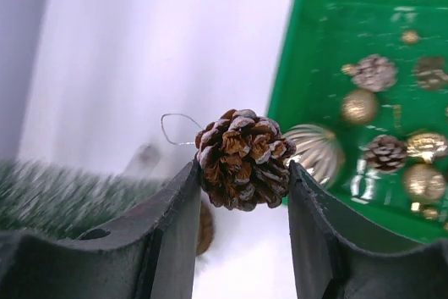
Q: Reading across the image the way English is read, which one comes later, the gold ribbed bauble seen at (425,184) or the pinecone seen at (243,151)?
A: the gold ribbed bauble
Q: After spinning the image a half circle, would the gold ribbed bauble lie left or right of centre?
A: left
